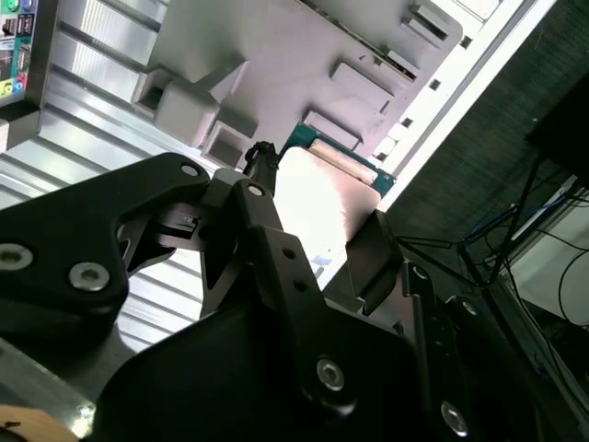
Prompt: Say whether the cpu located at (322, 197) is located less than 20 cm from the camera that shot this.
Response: yes

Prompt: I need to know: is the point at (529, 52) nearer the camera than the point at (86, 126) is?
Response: no

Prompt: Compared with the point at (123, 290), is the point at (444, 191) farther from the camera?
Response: yes

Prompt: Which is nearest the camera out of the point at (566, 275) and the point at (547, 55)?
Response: Looking at the point at (566, 275) and the point at (547, 55), what sits nearer the lens is the point at (547, 55).

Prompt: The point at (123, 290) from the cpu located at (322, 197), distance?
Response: The distance from the point at (123, 290) to the cpu located at (322, 197) is 9.1 cm.

